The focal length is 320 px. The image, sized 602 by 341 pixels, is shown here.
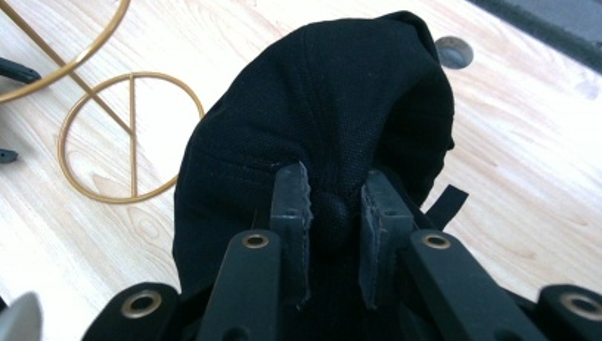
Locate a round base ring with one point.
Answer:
[129,138]

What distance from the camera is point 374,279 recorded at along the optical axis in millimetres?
82

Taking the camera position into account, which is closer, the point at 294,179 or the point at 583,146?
the point at 294,179

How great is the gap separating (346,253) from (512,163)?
322mm

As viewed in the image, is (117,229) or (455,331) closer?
(455,331)

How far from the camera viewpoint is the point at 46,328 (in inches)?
11.17

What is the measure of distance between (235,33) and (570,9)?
143.1 centimetres

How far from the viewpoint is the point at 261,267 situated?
0.06 m

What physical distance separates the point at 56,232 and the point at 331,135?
1.107 ft

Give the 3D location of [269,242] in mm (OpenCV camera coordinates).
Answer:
(-7, 16, 69)

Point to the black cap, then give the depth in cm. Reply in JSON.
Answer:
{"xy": [335, 104], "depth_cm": 9.9}

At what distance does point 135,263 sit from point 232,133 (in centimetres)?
25.1

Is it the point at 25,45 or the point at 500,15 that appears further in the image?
the point at 500,15

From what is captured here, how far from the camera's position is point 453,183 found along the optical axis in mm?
328

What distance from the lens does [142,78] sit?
377 millimetres

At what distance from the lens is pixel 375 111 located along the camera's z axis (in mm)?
99

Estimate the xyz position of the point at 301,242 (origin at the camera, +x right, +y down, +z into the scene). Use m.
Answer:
(0.000, 0.018, 0.078)

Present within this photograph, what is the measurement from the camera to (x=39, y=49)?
392 mm

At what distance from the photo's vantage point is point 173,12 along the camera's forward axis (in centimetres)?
41.3
